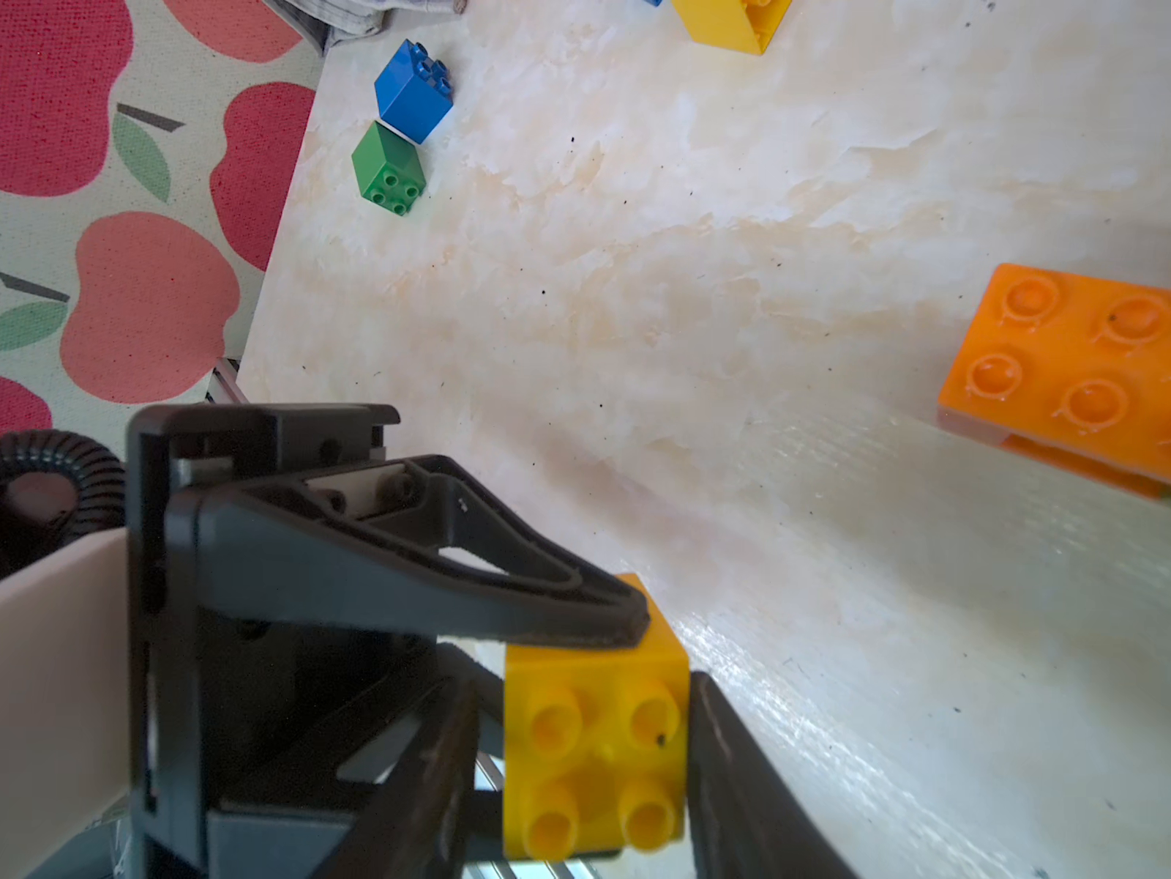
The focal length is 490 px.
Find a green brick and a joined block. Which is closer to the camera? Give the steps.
Green brick: pixel (388, 160), depth ~ 32.4 cm
Joined block: pixel (593, 706), depth ~ 8.2 cm
Compare the depths: 8.2 < 32.4
Answer: joined block
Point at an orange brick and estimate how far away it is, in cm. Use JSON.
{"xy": [1115, 373], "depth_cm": 9.8}
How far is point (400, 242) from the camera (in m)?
0.357
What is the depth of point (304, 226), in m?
0.459
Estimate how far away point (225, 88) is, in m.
0.467
